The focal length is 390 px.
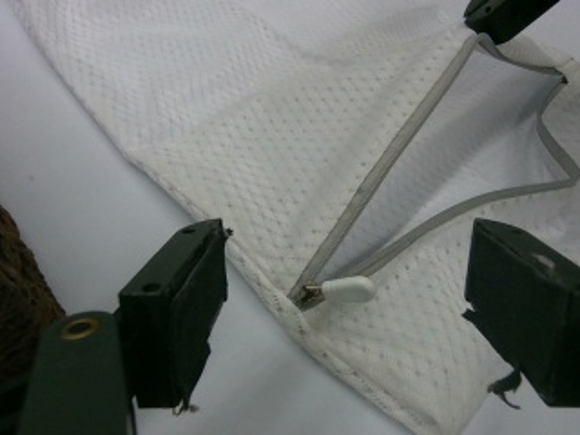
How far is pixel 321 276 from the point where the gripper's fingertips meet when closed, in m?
0.057

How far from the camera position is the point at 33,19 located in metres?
0.265

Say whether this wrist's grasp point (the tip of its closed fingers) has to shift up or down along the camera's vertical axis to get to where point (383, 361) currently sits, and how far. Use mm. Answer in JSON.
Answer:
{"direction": "down", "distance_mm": 48}

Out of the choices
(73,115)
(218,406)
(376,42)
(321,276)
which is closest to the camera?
(218,406)

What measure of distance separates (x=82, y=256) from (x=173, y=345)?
11.8cm

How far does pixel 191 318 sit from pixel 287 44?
24.5 cm

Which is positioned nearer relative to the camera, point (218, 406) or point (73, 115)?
point (218, 406)

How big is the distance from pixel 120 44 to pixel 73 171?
0.110m

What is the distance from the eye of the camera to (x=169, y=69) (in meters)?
0.247

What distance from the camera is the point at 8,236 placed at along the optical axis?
0.461 feet

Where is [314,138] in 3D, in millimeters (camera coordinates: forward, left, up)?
(213, -14, 43)

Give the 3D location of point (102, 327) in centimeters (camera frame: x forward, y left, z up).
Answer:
(6.7, 3.1, -1.8)

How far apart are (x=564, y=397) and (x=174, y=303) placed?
0.071 m

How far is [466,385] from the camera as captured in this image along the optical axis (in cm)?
14.5

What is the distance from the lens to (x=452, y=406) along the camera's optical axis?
0.458 ft

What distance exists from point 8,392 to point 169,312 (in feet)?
0.086

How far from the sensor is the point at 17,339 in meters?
0.121

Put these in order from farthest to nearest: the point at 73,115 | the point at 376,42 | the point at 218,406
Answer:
the point at 376,42 → the point at 73,115 → the point at 218,406

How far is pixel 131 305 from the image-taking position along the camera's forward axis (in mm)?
68

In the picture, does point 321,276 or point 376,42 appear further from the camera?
point 376,42

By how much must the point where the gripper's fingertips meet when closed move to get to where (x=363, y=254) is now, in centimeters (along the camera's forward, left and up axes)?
(6.4, -1.6, -0.9)

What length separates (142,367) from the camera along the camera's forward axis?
69mm

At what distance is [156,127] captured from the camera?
0.707 ft

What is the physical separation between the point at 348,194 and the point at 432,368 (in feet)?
0.262

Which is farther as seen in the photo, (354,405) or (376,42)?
(376,42)

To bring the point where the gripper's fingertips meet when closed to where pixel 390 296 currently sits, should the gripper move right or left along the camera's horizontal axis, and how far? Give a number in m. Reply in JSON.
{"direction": "right", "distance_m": 0.025}

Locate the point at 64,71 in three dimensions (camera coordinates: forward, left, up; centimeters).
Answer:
(23.6, 13.0, 8.4)
